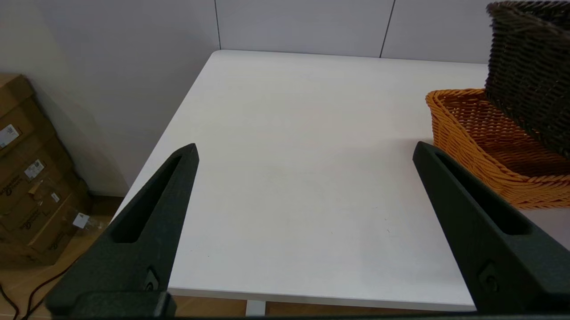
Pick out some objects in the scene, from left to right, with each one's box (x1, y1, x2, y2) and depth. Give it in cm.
cardboard box: [0, 98, 47, 157]; 83.7 cm
cardboard box: [0, 137, 72, 215]; 95.6 cm
cardboard box: [0, 121, 55, 181]; 83.3 cm
cardboard box: [0, 171, 79, 244]; 88.4 cm
cardboard box: [0, 189, 88, 266]; 97.6 cm
orange wicker basket: [426, 89, 570, 209]; 42.7 cm

